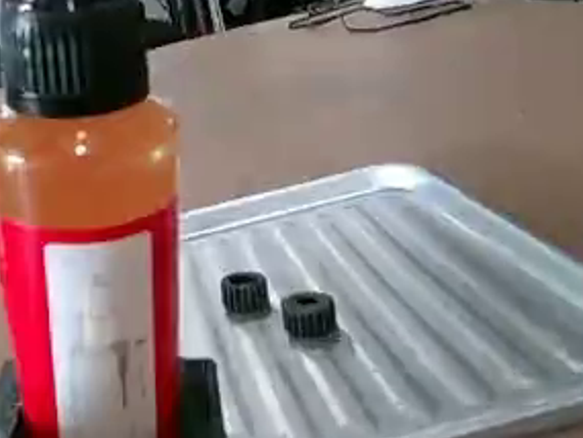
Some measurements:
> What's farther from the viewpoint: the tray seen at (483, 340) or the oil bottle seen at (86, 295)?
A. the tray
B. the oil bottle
A.
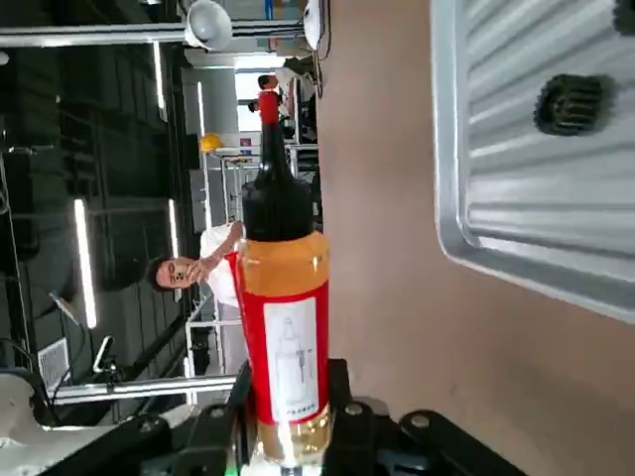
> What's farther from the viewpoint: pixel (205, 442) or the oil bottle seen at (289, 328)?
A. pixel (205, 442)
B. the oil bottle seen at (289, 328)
B.
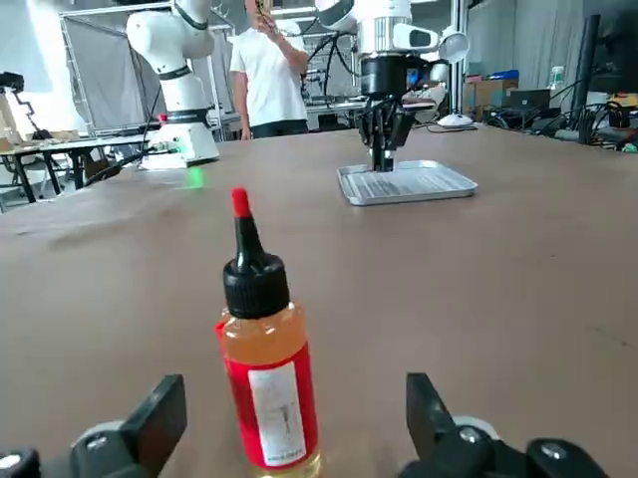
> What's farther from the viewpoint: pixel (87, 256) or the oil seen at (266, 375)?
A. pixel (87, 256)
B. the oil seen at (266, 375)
A.
